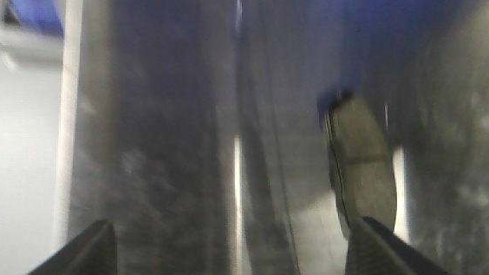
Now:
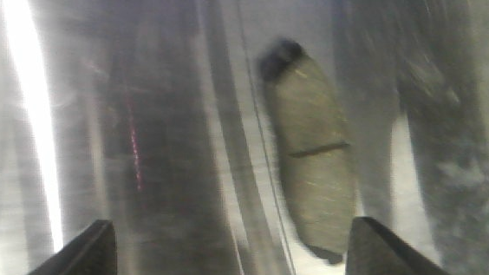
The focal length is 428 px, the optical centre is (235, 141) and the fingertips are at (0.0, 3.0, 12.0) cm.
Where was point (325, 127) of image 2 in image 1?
[372, 144]
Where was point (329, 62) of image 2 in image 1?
[372, 104]
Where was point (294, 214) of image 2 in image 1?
[349, 203]
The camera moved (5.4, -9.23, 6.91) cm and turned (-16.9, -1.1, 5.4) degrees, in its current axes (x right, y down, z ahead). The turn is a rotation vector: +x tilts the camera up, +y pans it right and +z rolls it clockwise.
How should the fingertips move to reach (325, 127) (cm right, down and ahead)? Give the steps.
Same point in image 1: (372, 144)
Lens distortion: small
Without the rotation = (372, 144) rotated by (16.9, 1.1, -5.4) degrees = (381, 0)
Shift in y = 0 - 127 = -127 px
Pixels from centre = 0 - 141 = -141 px
Depth = (focal length * move down - pixels from centre * move ahead) / shift = (428 * (-9.23) - (-141) * 6.91) / (-127) = (-3950.44 - (-974.31)) / (-127) = -2976.13 / (-127) = 23.4 cm
Right of the camera = (x - centre x) * depth / focal length = (325 - 235) * 23.4 / 428 = 4.9 cm
Down from the camera = (y - centre y) * depth / focal length = (127 - 141) * 23.4 / 428 = -0.8 cm
From the fingertips = (right, down, depth) - fingertips = (4.9, -0.8, 23.4) - (0.0, 3.0, 12.0) = (4.9, -3.8, 11.4) cm
Between the fingers? no
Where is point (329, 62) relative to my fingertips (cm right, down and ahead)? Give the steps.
Same point in image 1: (372, 104)
Lens distortion: small
Without the rotation = (372, 104) rotated by (16.9, 1.1, -5.4) degrees = (382, -46)
Shift in y = -46 - 62 = -108 px
Pixels from centre = -46 - 141 = -187 px
Depth = (focal length * move down - pixels from centre * move ahead) / shift = (428 * (-9.23) - (-187) * 6.91) / (-108) = (-3950.44 - (-1292.17)) / (-108) = -2658.27 / (-108) = 24.6 cm
Right of the camera = (x - centre x) * depth / focal length = (329 - 235) * 24.6 / 428 = 5.4 cm
Down from the camera = (y - centre y) * depth / focal length = (62 - 141) * 24.6 / 428 = -4.5 cm
From the fingertips = (right, down, depth) - fingertips = (5.4, -4.5, 24.6) - (0.0, 3.0, 12.0) = (5.4, -7.5, 12.6) cm
Between the fingers? no
